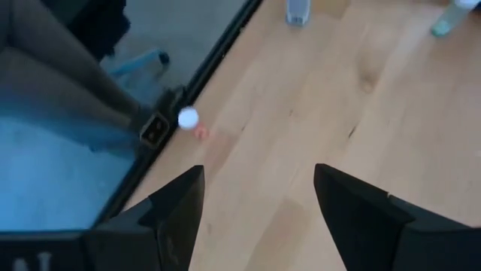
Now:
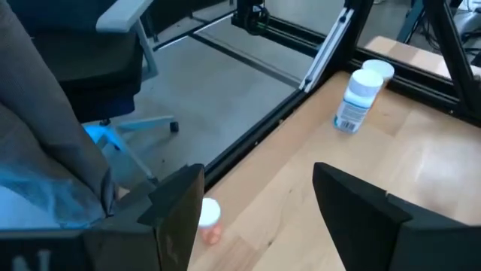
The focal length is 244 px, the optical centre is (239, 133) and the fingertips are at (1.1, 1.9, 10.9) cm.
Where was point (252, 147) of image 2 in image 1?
[219, 60]
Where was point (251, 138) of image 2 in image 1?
[218, 51]
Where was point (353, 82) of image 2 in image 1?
out of view
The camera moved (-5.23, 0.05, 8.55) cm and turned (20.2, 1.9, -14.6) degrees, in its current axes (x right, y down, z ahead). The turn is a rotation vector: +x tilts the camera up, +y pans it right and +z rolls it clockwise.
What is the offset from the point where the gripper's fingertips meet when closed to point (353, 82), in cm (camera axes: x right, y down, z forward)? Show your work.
Match in image 1: out of view, so can't triangulate
Estimated depth ≈ 32.2 cm
Right of the camera ≈ 15.3 cm
Down from the camera ≈ -6.8 cm
From the fingertips = (right, down, depth) - fingertips = (15.3, -6.8, 32.2) - (1.1, 1.9, 10.9) = (14.2, -8.7, 21.3) cm
If I closed now, would that point be between the fingertips? no
